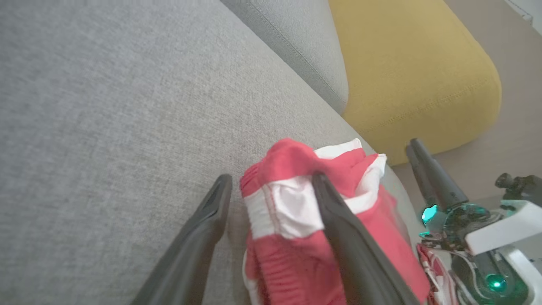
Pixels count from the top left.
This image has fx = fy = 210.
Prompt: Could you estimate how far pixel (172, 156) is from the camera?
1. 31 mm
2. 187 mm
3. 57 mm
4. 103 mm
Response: 4. 103 mm

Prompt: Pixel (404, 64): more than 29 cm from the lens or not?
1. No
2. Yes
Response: 2. Yes

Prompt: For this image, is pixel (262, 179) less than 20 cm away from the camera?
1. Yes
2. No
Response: 1. Yes

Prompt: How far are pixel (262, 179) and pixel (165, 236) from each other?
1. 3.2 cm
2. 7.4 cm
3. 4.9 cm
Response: 3. 4.9 cm

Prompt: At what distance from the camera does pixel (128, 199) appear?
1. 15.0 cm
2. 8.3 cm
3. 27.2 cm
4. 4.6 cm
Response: 2. 8.3 cm

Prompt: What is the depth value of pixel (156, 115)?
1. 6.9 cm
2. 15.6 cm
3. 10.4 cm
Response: 3. 10.4 cm

